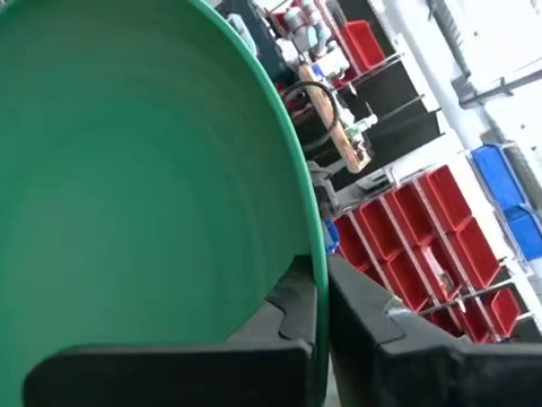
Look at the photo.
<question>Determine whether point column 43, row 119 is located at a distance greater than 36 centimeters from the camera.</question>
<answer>no</answer>
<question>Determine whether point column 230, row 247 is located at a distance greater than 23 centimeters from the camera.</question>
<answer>no</answer>
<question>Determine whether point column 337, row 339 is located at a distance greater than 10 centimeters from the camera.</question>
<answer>no</answer>
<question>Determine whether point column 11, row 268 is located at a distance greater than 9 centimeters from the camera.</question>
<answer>yes</answer>
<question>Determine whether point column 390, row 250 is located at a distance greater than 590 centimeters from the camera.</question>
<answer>no</answer>
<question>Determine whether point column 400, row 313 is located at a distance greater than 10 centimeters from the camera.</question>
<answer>no</answer>
